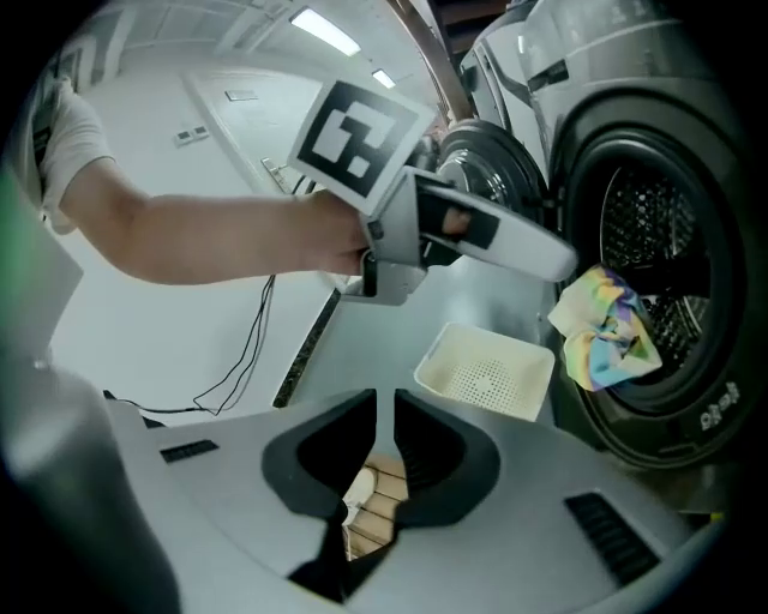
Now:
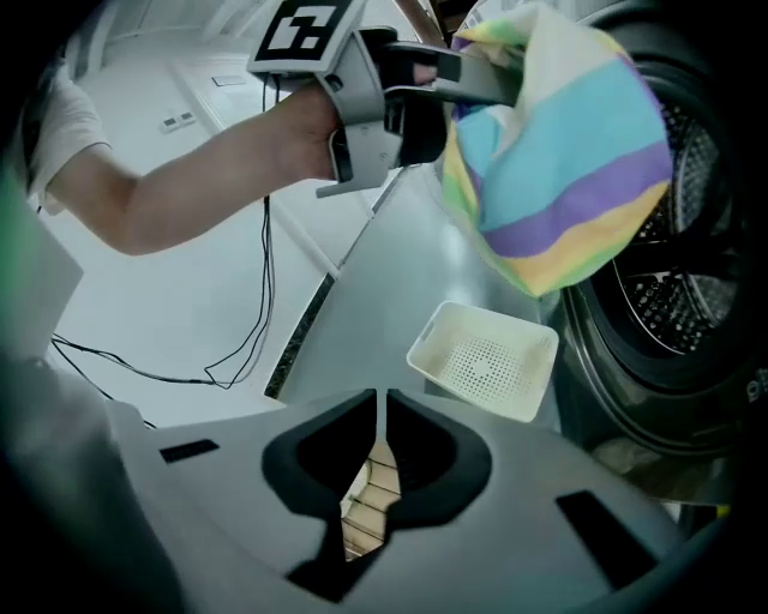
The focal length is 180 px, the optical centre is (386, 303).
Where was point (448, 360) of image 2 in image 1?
[452, 377]
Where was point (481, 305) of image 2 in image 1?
[484, 326]
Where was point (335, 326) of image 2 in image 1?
[342, 341]
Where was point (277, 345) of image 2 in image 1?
[286, 359]
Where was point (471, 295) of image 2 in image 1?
[474, 316]
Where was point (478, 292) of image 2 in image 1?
[481, 313]
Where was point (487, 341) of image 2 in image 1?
[489, 359]
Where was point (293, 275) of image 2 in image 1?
[302, 290]
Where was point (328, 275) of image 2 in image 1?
[335, 290]
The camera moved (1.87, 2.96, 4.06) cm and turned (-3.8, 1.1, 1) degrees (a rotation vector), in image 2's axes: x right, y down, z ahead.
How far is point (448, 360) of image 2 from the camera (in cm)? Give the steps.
Same point in image 1: (452, 377)
Lens distortion: small
Corrected for the turn = (452, 377) rotated by (3.8, -1.1, -1) degrees = (448, 362)
Disparity in y = 362 - 360 = 2 px, too small to triangulate
Depth ≈ 60.7 cm
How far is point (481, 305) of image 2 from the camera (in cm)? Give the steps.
Same point in image 1: (484, 326)
Lens distortion: small
Corrected for the turn = (484, 326) rotated by (3.8, -1.1, -1) degrees = (479, 312)
Disparity in y = 312 - 305 = 7 px, too small to triangulate
Depth ≈ 71.5 cm
